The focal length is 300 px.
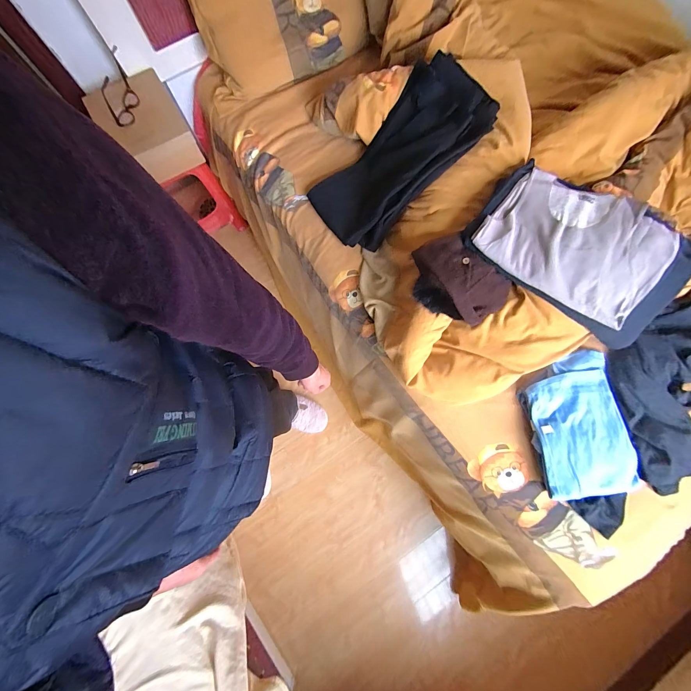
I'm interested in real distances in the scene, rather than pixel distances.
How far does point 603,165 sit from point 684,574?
60.03 inches

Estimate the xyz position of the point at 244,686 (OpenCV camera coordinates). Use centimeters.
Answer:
(-23.7, 80.5, 71.2)

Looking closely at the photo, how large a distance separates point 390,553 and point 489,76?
1.53 m

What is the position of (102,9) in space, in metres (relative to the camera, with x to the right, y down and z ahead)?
(-0.691, -0.954, 0.858)

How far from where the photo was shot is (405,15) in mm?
792

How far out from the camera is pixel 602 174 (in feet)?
2.60

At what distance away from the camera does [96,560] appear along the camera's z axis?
0.18 metres

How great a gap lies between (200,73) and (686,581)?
2507 mm

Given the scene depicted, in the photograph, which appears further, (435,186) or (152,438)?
(435,186)

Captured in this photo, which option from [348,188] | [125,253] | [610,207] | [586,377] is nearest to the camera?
[125,253]

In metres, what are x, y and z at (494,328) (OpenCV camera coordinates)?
(0.359, -0.040, 0.725)

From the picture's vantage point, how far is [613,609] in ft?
3.86

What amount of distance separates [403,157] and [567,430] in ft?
2.69

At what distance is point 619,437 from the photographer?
72.9cm

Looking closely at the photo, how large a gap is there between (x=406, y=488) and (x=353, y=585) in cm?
39.8

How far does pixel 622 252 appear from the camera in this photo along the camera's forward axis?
0.66 m

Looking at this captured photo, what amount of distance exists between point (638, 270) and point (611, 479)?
479 mm

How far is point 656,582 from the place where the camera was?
1.16m

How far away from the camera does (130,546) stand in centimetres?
19.9

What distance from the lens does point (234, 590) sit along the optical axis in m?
0.89

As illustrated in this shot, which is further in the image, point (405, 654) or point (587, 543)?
point (405, 654)

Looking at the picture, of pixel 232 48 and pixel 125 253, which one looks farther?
pixel 232 48

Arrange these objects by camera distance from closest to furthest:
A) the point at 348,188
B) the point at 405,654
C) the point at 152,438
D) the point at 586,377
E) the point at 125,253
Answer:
the point at 125,253, the point at 152,438, the point at 586,377, the point at 348,188, the point at 405,654
